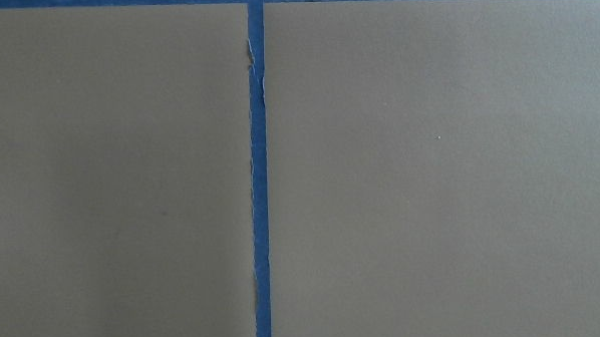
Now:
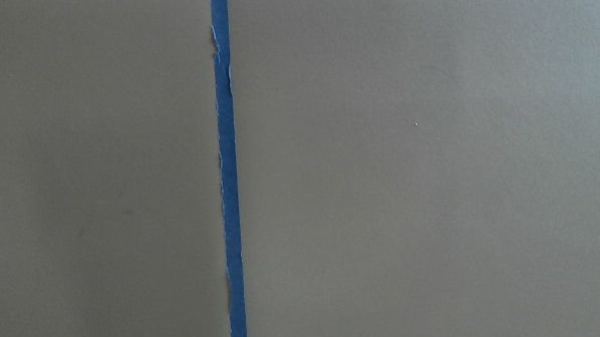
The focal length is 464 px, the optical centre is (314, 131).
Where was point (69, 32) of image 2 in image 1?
[114, 42]
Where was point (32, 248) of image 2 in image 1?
[71, 245]
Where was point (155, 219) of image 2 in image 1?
[188, 220]
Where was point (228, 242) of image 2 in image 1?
[256, 244]
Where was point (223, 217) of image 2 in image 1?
[252, 220]
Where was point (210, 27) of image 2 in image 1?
[246, 41]
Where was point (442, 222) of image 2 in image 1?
[461, 231]
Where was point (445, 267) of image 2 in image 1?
[463, 275]
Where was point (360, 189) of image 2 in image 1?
[384, 197]
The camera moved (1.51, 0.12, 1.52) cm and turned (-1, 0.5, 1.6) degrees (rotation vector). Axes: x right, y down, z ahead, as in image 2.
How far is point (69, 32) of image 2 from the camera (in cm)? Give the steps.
Match in image 1: (114, 42)
Lens distortion: small
Corrected for the turn = (114, 42) rotated by (1, -0.5, -1.6) degrees = (106, 39)
Disparity in x = 106 - 69 = 37 px
Pixels from centre = 106 - 314 = -208 px
Depth = (focal length × move right - pixels from centre × move ahead) / disparity = (464 × 1.51 - (-208) × 1.52) / 37 = (700.64 - (-316.16)) / 37 = 1016.8 / 37 = 27.5 cm
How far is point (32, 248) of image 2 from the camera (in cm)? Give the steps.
Match in image 1: (71, 245)
Lens distortion: small
Corrected for the turn = (71, 245) rotated by (1, -0.5, -1.6) degrees = (70, 244)
Disparity in x = 70 - 32 = 38 px
Pixels from centre = 70 - 314 = -244 px
Depth = (focal length × move right - pixels from centre × move ahead) / disparity = (464 × 1.51 - (-244) × 1.52) / 38 = (700.64 - (-370.88)) / 38 = 1071.52 / 38 = 28.2 cm
